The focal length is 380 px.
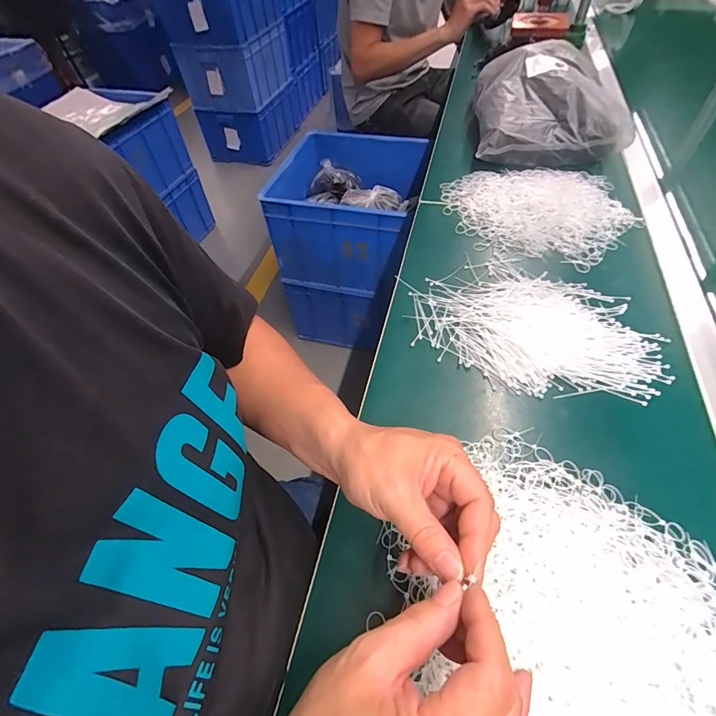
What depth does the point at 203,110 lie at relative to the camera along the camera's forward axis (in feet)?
7.299

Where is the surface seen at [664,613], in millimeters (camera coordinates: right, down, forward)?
(216, 181, 272)

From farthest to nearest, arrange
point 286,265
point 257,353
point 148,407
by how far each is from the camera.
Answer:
point 286,265
point 257,353
point 148,407

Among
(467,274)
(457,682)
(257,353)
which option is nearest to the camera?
(457,682)

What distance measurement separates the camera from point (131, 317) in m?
0.200

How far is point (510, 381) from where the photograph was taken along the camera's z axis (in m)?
0.429

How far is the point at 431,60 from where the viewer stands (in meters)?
1.365

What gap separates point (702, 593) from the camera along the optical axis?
28.9 cm

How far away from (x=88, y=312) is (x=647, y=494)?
444 millimetres

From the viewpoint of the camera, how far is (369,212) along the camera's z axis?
38.75 inches

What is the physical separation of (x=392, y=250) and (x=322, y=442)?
0.829m

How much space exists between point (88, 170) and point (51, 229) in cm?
4.1

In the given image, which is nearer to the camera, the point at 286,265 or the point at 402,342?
the point at 402,342

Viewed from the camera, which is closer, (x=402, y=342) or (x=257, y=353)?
(x=257, y=353)

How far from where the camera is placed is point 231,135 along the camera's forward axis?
2.264 metres

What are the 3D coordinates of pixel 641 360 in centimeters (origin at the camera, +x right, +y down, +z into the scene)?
(32.0, 0.3, 43.4)

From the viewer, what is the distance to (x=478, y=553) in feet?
0.742

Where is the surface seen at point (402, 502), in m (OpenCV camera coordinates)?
(0.028, 0.090, 0.240)

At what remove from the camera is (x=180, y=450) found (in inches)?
8.46

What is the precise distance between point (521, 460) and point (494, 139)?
59.6cm

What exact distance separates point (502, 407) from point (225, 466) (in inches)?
11.46

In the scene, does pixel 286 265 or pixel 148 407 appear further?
pixel 286 265

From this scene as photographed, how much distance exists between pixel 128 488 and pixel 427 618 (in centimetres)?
16.6
